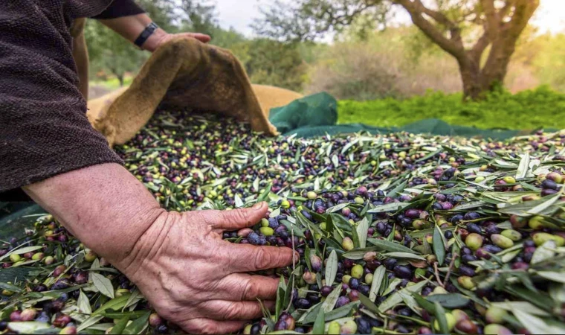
Of the green net at pixel (325, 121) and the burlap sack at pixel (180, 89), the one with the larger depth is the green net.
Measured point to point, the burlap sack at pixel (180, 89) and the green net at pixel (325, 121) are 0.57 m apart.
